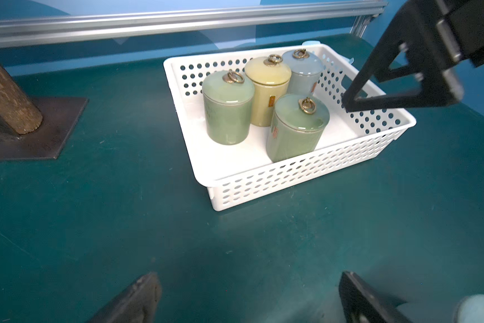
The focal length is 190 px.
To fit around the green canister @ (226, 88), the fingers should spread 72 millimeters.
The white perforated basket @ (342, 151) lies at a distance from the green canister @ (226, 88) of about 184 millimeters.
